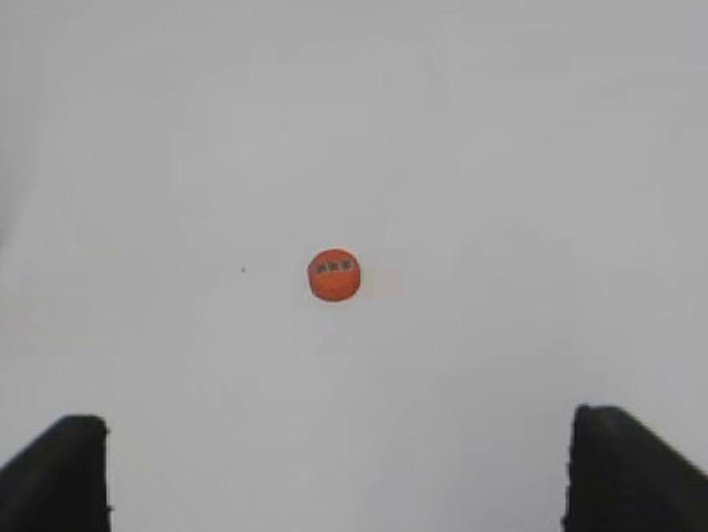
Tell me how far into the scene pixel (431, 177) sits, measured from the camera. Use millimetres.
About 543 mm
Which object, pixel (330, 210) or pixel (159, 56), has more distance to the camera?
Pixel (159, 56)
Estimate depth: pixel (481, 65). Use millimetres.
About 607 mm
